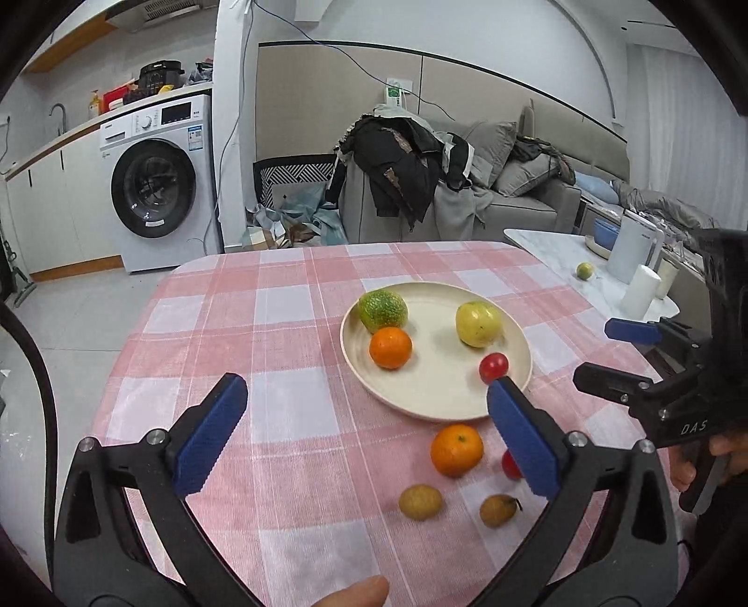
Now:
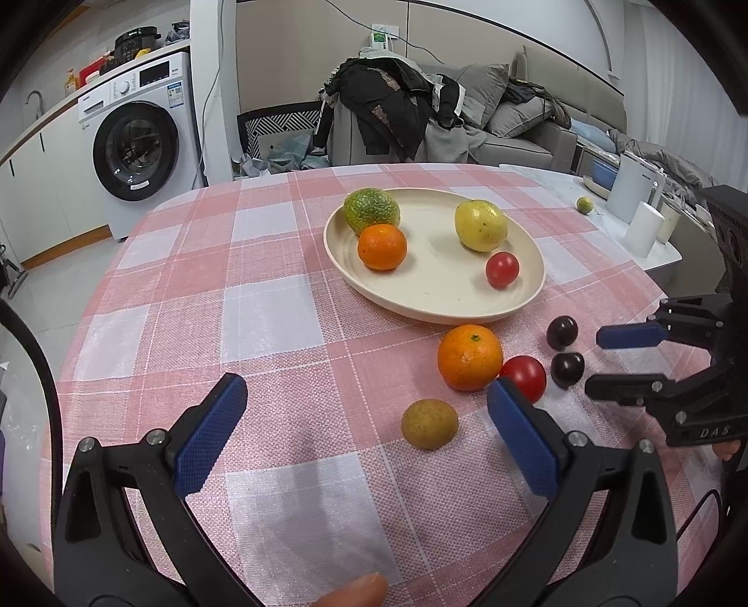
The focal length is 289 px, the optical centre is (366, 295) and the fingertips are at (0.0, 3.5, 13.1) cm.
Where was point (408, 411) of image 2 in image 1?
[404, 492]
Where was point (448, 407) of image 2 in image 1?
[435, 491]
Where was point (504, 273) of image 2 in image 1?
[494, 373]
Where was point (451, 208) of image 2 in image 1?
[454, 304]
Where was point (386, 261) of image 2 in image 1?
[393, 362]
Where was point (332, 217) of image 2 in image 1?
[347, 315]
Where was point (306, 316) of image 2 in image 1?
[323, 407]
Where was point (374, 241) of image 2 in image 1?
[384, 346]
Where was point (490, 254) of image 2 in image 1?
[484, 353]
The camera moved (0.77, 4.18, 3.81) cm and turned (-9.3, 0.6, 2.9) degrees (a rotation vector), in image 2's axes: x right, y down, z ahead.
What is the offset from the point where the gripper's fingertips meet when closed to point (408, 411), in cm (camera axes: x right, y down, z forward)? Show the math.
Same point in image 1: (404, 492)
Lens distortion: too large to triangulate
Depth ≈ 12.5 cm
Right of the camera ≈ 1.9 cm
Down from the camera ≈ 5.4 cm
From the fingertips = (right, down, depth) − fingertips = (1.9, 5.4, 12.5) − (0.0, 3.5, 13.1) = (1.9, 1.9, -0.6) cm
Would closing now pinch that exact spot? maybe
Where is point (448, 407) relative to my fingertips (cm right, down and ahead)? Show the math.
Same point in image 1: (435, 491)
Lens distortion: too large to triangulate
Depth ≈ 12.4 cm
Right of the camera ≈ 3.8 cm
Down from the camera ≈ 5.2 cm
From the fingertips = (right, down, depth) − fingertips = (3.8, 5.2, 12.4) − (0.0, 3.5, 13.1) = (3.8, 1.7, -0.7) cm
Would closing now pinch that exact spot? maybe
